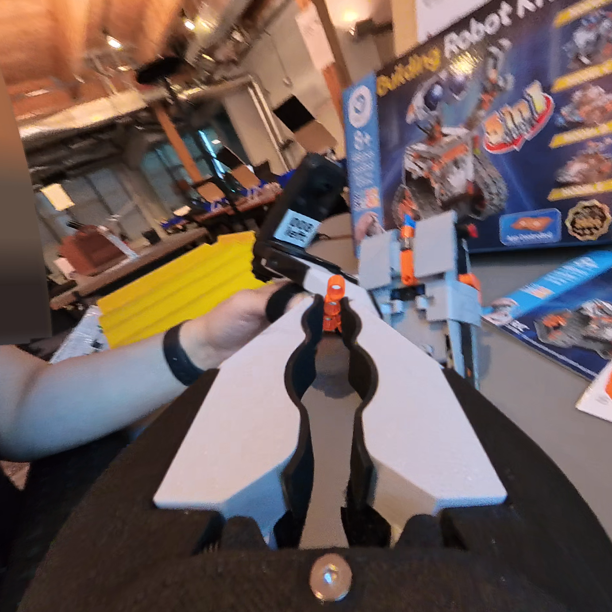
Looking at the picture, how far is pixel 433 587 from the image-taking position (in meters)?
0.045

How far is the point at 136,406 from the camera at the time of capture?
1.178 ft

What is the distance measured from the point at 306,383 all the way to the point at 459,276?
0.151m

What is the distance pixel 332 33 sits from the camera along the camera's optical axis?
3405 millimetres

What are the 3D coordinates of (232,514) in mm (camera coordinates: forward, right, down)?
(62, -13, 37)

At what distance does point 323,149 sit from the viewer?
9.351 feet

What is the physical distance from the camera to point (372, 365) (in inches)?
3.70

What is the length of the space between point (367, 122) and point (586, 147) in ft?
0.868

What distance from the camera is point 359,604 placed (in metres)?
0.045

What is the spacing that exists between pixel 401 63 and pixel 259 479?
0.477 metres

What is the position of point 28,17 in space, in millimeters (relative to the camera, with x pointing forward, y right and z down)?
(4694, -3157, -3289)

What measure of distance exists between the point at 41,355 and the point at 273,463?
93.17 inches

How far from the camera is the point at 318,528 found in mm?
195

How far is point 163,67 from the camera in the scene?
312.7 centimetres

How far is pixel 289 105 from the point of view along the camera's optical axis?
2.648 metres

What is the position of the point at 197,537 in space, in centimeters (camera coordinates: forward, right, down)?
(5.8, -1.7, 3.8)

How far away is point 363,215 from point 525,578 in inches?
19.03
